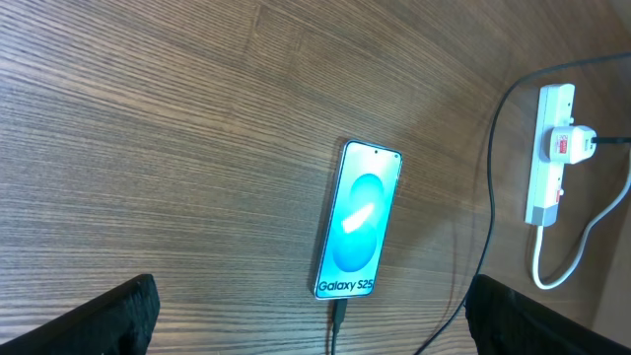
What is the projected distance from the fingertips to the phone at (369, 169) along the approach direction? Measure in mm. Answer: 194
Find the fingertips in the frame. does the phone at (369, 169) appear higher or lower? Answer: higher
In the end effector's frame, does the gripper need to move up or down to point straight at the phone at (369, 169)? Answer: down
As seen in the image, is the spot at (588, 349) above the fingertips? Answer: no
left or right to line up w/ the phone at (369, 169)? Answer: right
